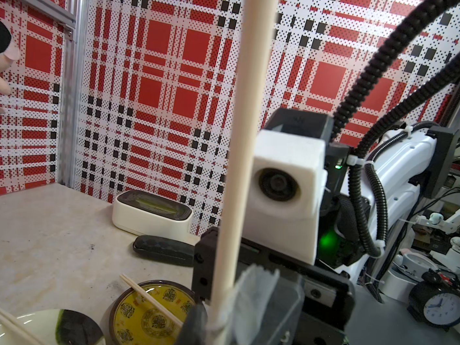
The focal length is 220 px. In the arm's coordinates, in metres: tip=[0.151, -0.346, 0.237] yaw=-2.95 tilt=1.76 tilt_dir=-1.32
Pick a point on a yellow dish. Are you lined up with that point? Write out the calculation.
Yellow dish: pixel (139, 340)
Going straight down, the gripper lands: below the image
Error right in the image ≈ -0.056 m
Error up in the image ≈ 0.169 m
Image right, in the arm's axes = (cos(yaw), sin(yaw)) = (cos(-2.95), sin(-2.95)) = (-0.982, -0.190)
Image up, in the arm's axes = (-sin(yaw), cos(yaw)) = (0.190, -0.982)
Move = error right × image right + error up × image up = -0.056 × (-0.982, -0.190) + 0.169 × (0.190, -0.982) = (0.087, -0.155) m
Target = tip + move = (0.151, -0.346) + (0.087, -0.155) = (0.238, -0.501) m
Length of the move = √(0.087² + (-0.155)²) = 0.178 m
Lined up (within 0.02 m)? 0.178 ≥ 0.02, so no
